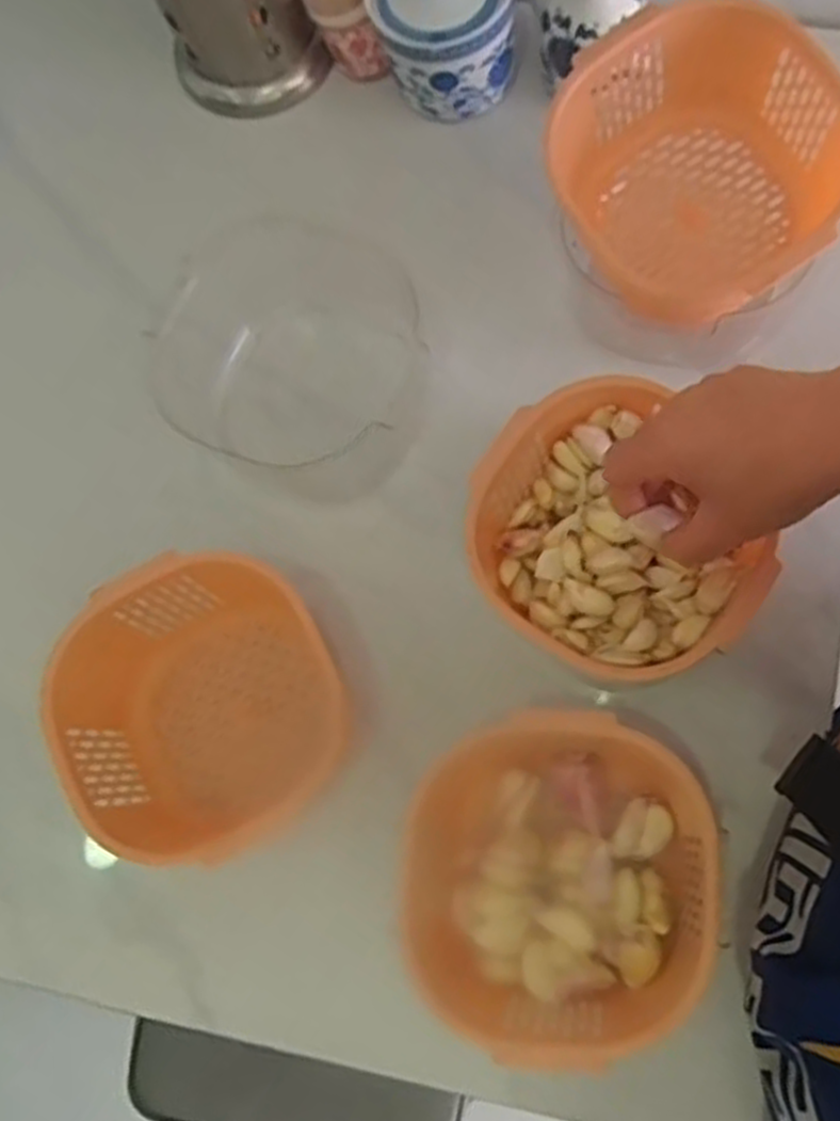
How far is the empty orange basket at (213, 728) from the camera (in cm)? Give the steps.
Opposite edges: (197, 553), (197, 863)
Physical span ≈ 17.6 cm
Span in the image = 863 - 553 = 310 px
Focal length ≈ 860 px
Distance from the camera = focal length · physical span / span in the image = 860 · 17.6 / 310 = 48.8 cm
